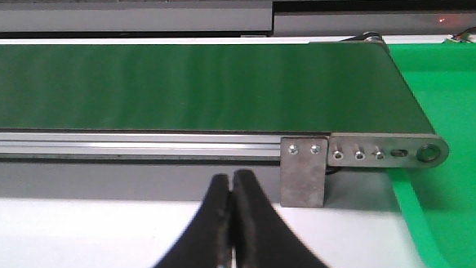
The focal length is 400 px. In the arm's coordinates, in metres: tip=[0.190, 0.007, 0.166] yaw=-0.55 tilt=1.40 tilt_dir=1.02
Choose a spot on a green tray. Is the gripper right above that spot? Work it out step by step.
Green tray: pixel (445, 200)
Spot straight below the gripper: below the image
Offset right in the image ≈ 0.160 m
Offset up in the image ≈ 0.148 m
Image right, in the arm's axes = (cos(yaw), sin(yaw)) = (cos(-0.55), sin(-0.55)) = (0.853, -0.523)
Image up, in the arm's axes = (-sin(yaw), cos(yaw)) = (0.523, 0.853)
Move = offset right · image right + offset up · image up = 0.160 · (0.853, -0.523) + 0.148 · (0.523, 0.853) = (0.214, 0.043) m
New position = tip + move = (0.190, 0.007) + (0.214, 0.043) = (0.404, 0.050) m
Length of the move = √(0.214² + 0.043²) = 0.218 m
Lined up (within 0.02 m)? 0.218 ≥ 0.02, so no
